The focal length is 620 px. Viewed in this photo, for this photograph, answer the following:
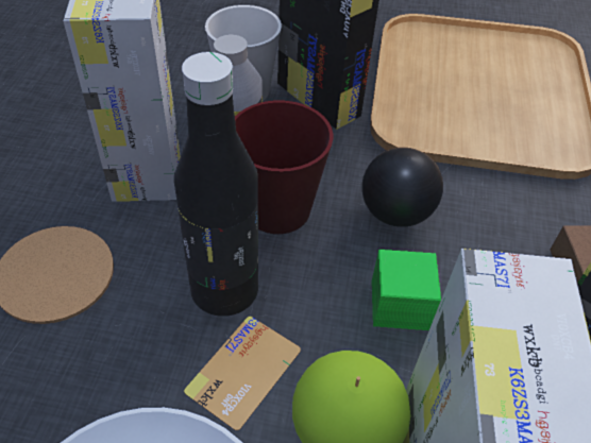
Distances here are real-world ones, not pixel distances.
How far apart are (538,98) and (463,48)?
0.391 ft

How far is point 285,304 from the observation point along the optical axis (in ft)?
1.768

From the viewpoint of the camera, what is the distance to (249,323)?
52.4 centimetres

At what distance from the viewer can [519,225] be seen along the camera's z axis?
610 mm

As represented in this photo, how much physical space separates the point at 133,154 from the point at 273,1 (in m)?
0.403

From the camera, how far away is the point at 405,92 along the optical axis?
28.89 inches

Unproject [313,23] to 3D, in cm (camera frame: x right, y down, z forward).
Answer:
(1.7, -20.0, 63.4)

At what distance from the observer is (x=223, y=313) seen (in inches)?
20.69

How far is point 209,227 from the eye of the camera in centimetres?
44.0

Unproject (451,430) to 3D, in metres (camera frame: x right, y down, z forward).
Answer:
(0.079, 0.107, 0.322)

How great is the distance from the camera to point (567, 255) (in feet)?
1.831

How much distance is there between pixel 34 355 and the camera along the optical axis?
0.496m

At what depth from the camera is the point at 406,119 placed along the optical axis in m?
0.702

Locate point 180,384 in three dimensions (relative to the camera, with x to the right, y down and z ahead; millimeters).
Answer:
(-91, 128, 486)
